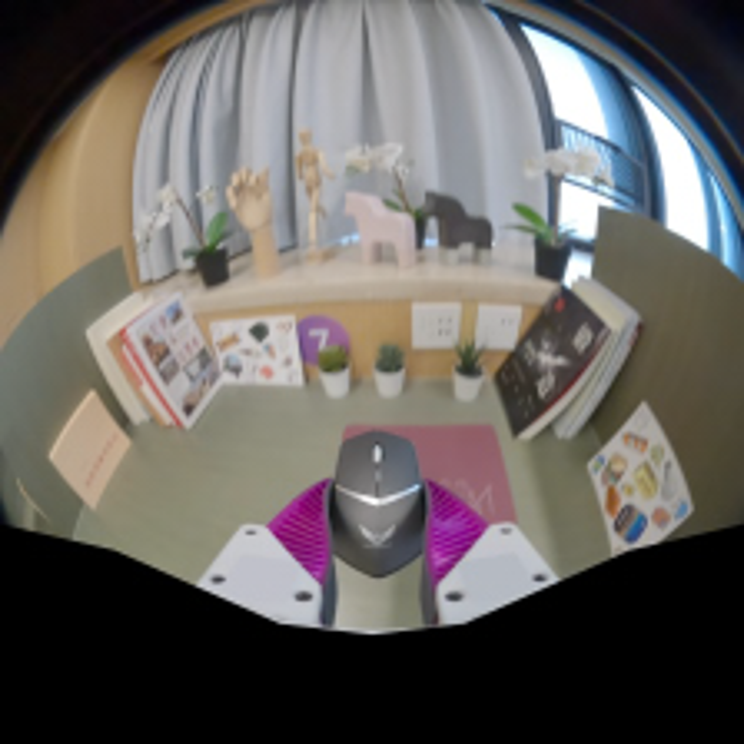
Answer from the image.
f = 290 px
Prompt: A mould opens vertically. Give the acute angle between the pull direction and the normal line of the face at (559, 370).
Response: about 65°

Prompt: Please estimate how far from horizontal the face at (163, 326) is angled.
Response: about 77°

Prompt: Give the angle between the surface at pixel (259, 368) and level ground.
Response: about 80°

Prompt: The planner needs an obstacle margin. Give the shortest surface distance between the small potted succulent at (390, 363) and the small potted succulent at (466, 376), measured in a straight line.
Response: about 90 mm

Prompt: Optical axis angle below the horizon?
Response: about 36°

